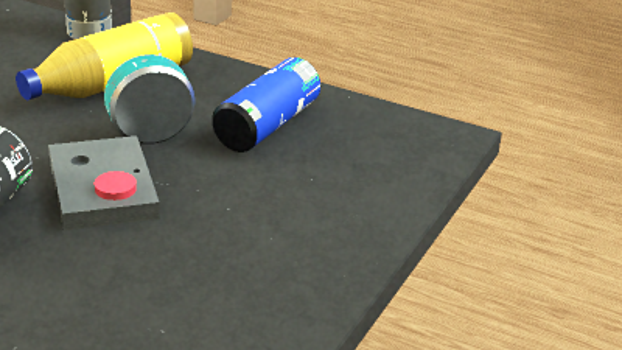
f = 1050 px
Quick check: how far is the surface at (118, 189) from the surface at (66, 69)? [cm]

approximately 21 cm

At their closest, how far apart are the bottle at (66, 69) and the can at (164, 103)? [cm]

approximately 6 cm

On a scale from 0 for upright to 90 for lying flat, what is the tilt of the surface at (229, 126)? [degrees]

approximately 0°

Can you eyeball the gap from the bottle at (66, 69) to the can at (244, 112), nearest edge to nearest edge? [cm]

approximately 11 cm

